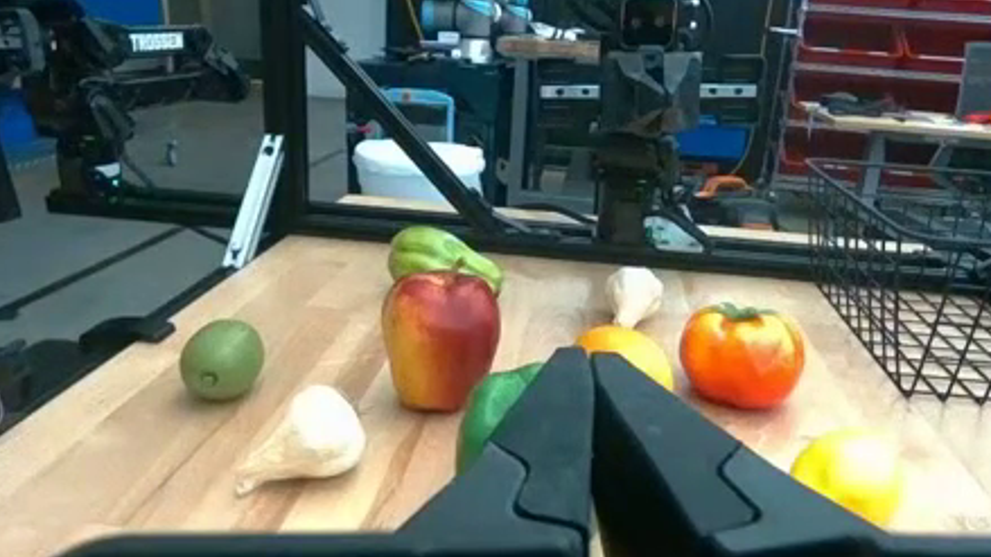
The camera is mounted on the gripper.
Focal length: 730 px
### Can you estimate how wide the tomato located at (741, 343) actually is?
Just about 7.8 centimetres.

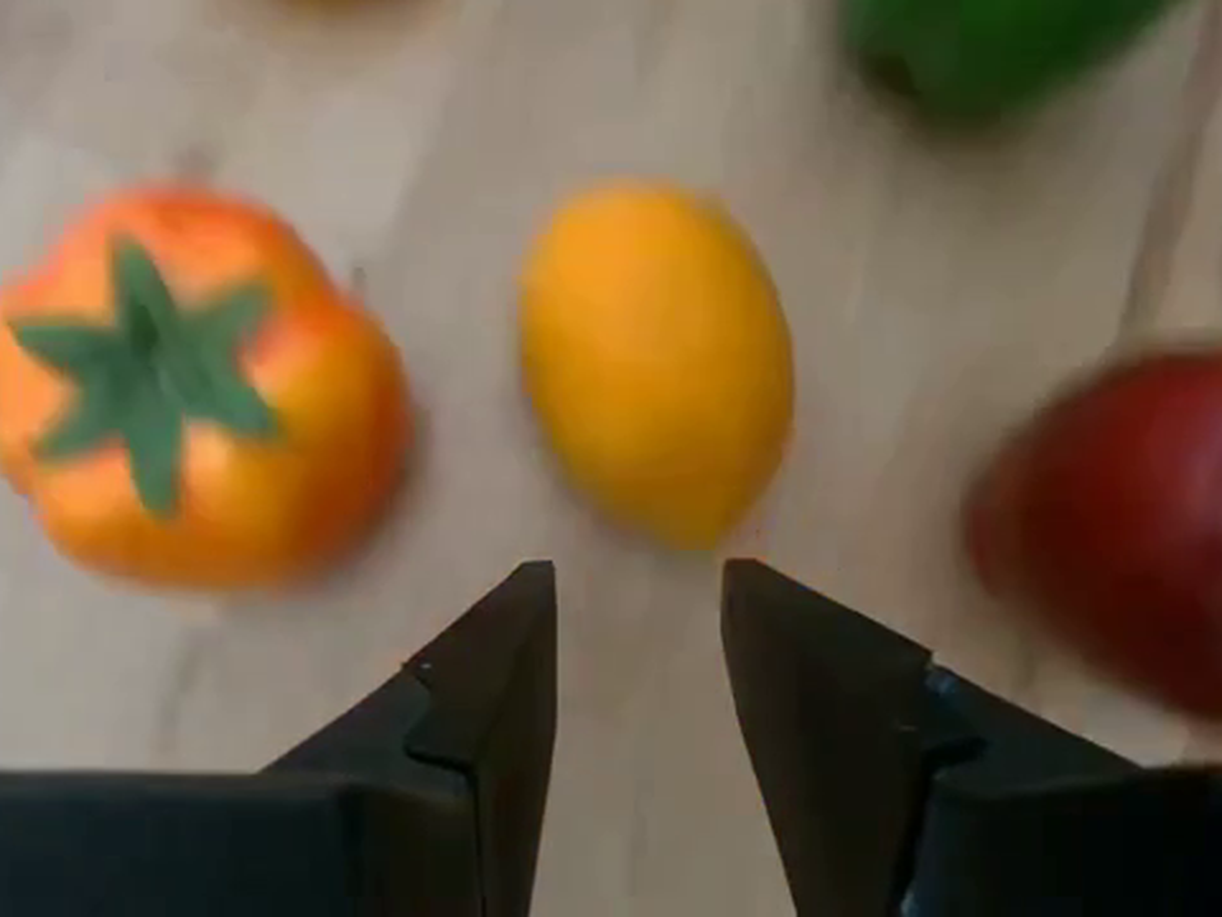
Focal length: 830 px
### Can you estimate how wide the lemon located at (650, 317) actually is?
Just about 5.4 centimetres.

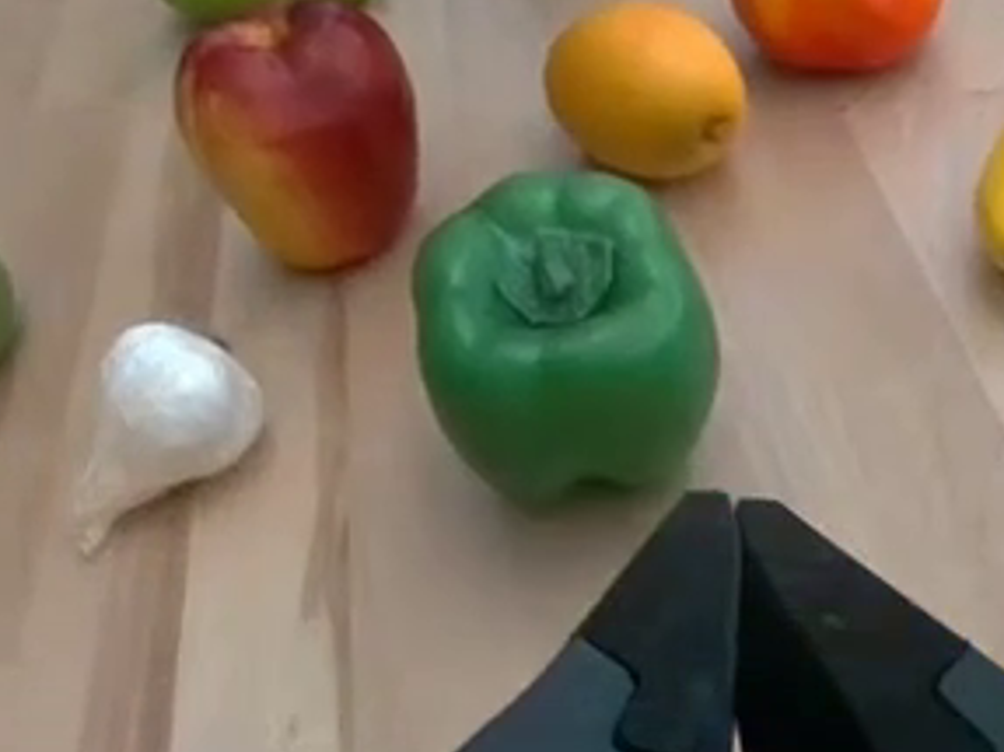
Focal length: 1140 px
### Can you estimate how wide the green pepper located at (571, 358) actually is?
Just about 7.0 centimetres.

